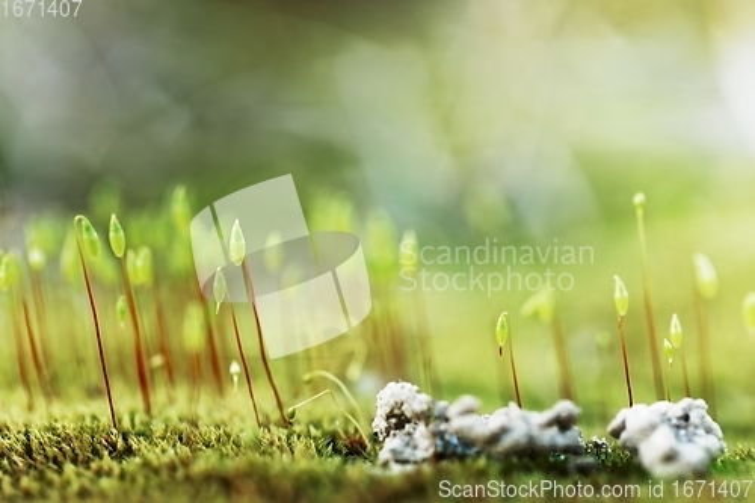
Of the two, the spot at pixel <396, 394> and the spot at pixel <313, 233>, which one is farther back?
spot at pixel <313, 233>
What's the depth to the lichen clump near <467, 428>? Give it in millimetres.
100
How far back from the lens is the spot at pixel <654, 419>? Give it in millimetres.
101
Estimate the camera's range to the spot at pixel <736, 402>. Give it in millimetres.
144
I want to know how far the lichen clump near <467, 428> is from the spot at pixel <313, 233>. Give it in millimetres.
43
